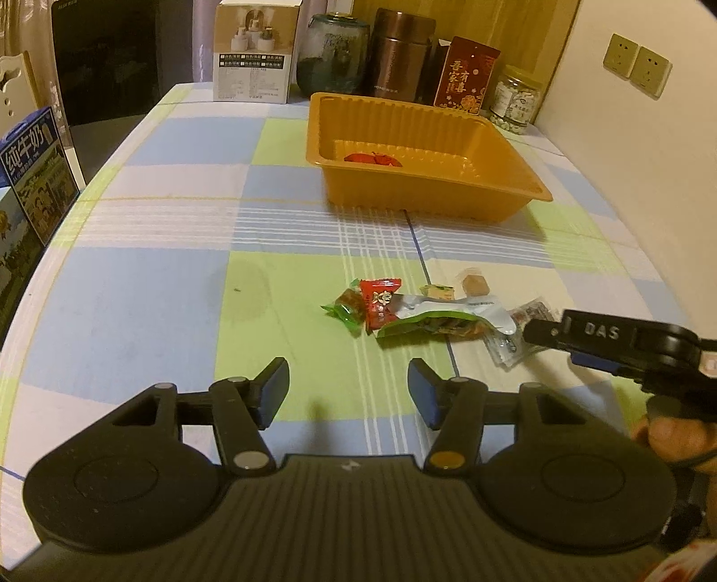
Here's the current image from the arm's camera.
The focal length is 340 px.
Query: In this picture, how far from the camera is the tray at (516,196)?
Result: 32.2 centimeters
Query: Quick check: how far is the table at (148,277) from point (432,46)?
Result: 63.8 centimeters
Query: Could you estimate how far point (370,113) is from the camera?
Result: 42.7 centimeters
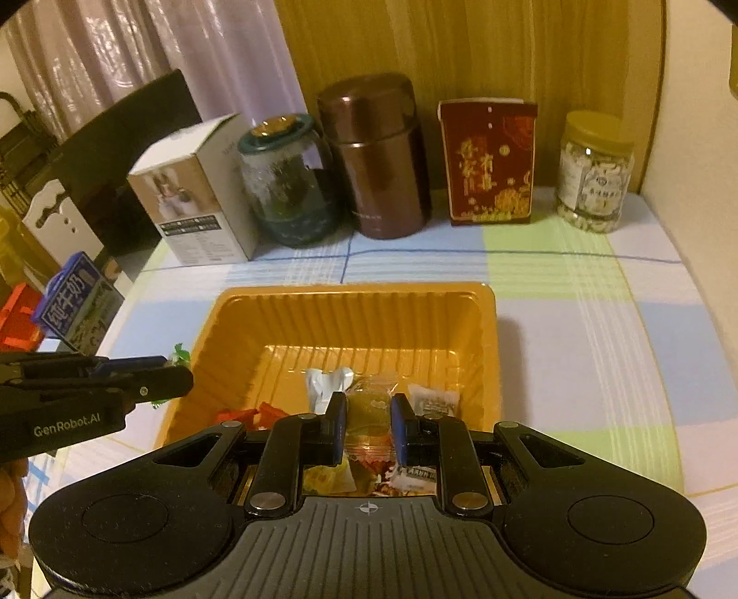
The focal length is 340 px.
Query: In this picture, how far from the camera is the tray at (355,295)?
Result: 30.3 centimeters
Query: Quick check: how far is point (565,428) from point (592,573)?
Result: 25.8 centimeters
Query: Could you estimate how far point (607,315) is from the camera?
Result: 30.3 centimeters
